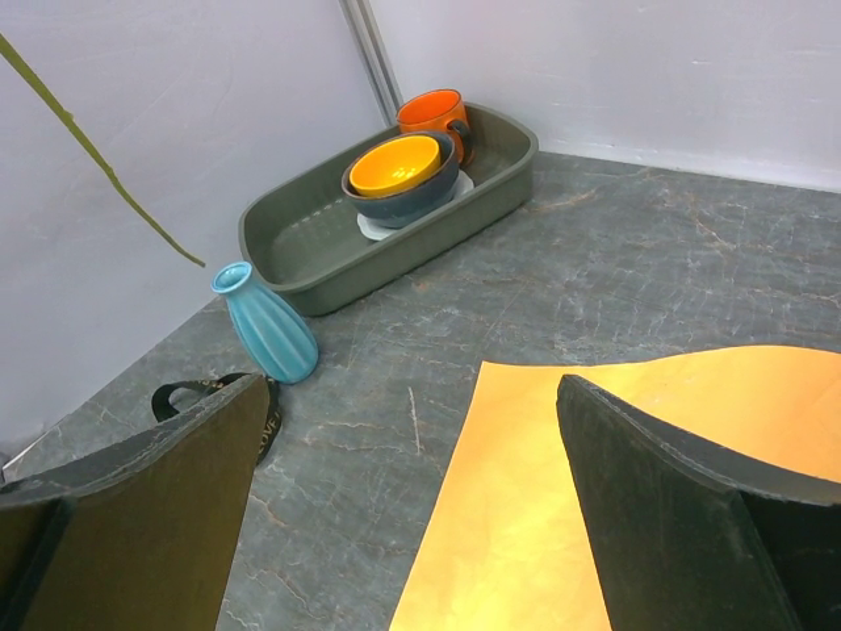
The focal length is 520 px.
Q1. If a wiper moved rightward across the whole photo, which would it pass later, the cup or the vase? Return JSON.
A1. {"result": "the cup"}

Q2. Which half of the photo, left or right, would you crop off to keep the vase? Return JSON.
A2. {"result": "right"}

